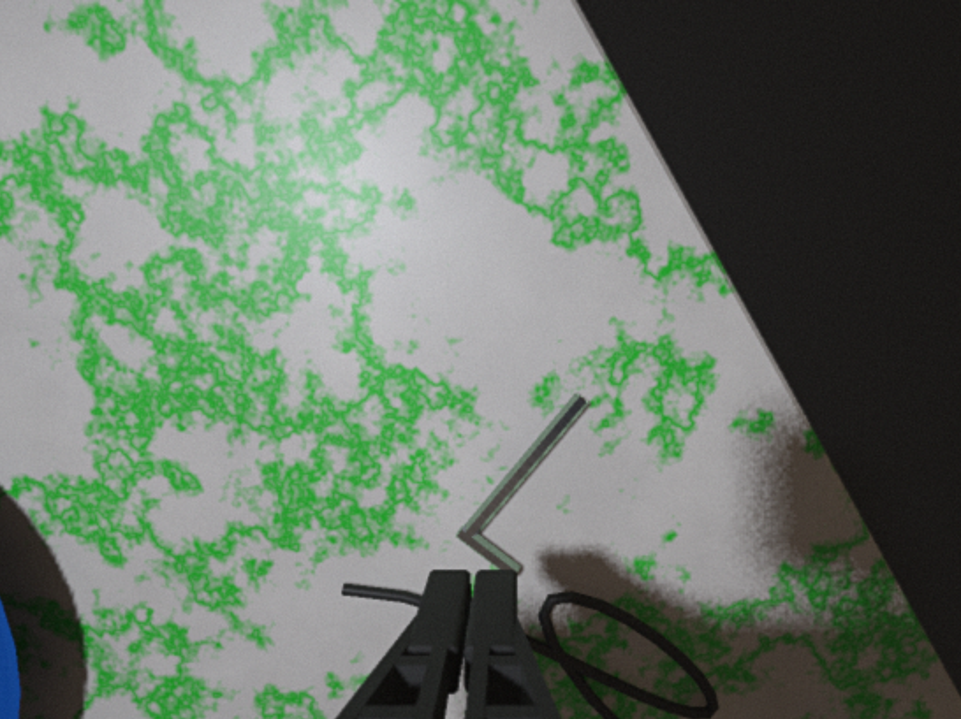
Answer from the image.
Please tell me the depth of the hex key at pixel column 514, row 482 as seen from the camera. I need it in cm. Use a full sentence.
The scene depth at the hex key at pixel column 514, row 482 is 20.7 cm.
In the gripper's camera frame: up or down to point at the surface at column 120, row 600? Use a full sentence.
In my own camera frame, to point at the surface at column 120, row 600 I have to go down.
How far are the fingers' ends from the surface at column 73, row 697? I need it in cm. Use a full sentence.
The gap from the gripper tips to the surface at column 73, row 697 is around 19.4 cm.
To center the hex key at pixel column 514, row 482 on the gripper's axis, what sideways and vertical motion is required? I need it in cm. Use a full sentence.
The in-plane displacement between the gripper axis and the hex key at pixel column 514, row 482 amounts to 1.0 cm to the right and 0.6 cm up.
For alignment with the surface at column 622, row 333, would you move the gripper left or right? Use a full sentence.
Relative to the gripper, the surface at column 622, row 333 is on the right.
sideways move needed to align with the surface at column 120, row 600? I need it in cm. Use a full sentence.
The lateral shift required before the jaws line up with the surface at column 120, row 600 is 13.6 cm to the left.
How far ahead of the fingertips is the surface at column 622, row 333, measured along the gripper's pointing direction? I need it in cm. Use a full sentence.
The approach depth from the fingertips to the surface at column 622, row 333 is about 7.2 cm.
